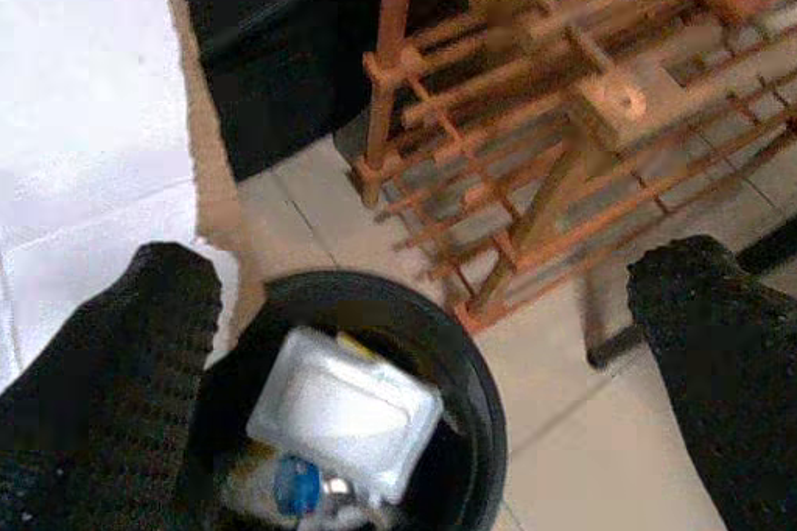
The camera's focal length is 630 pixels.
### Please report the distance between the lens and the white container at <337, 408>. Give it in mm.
542 millimeters

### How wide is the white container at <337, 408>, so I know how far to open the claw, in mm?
103 millimeters

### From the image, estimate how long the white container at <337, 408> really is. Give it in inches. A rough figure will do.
6 inches

